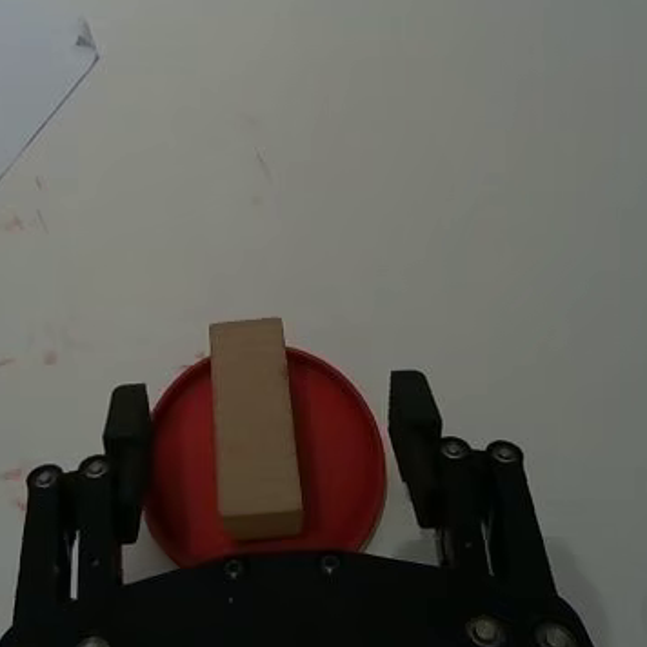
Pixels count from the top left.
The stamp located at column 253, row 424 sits 0.172 metres from the camera.
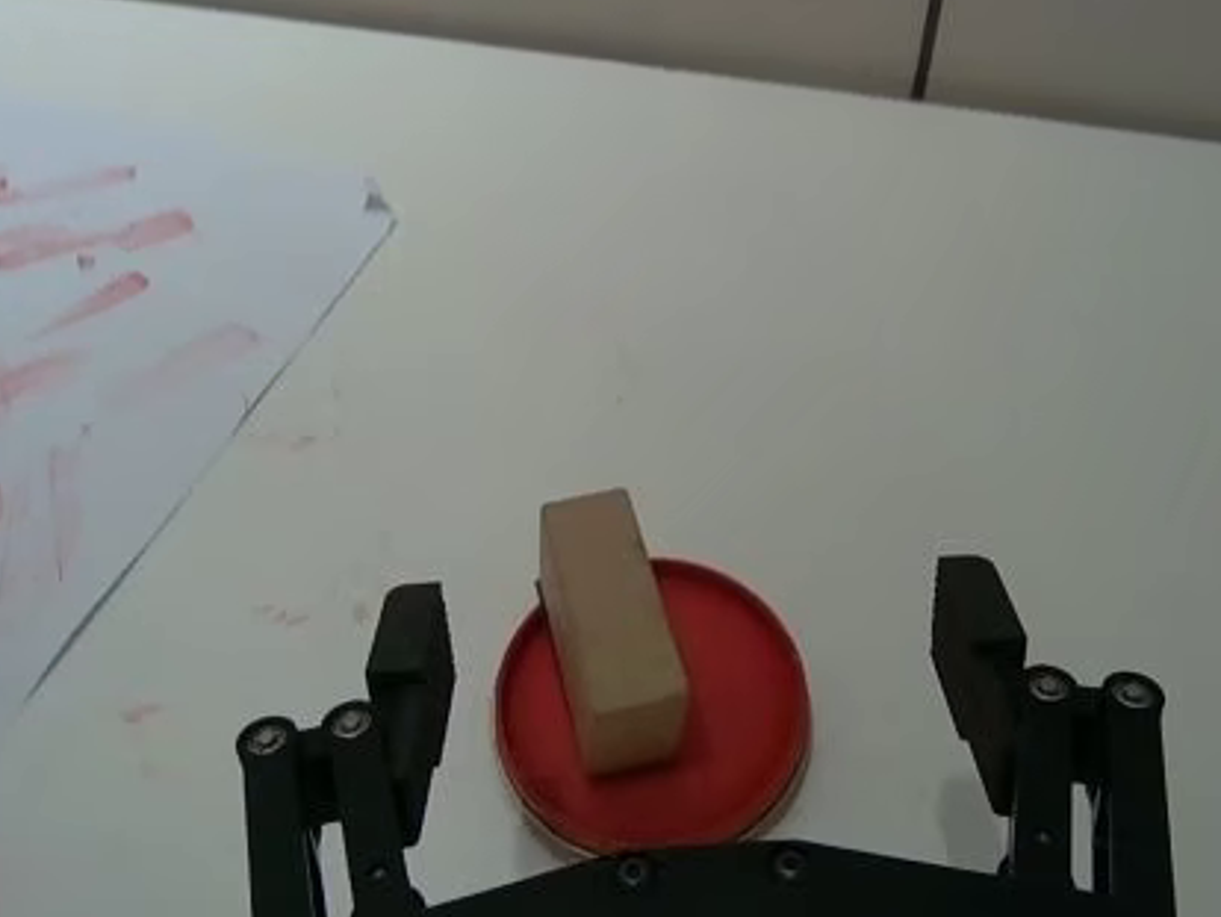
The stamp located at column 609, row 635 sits 0.211 metres from the camera.
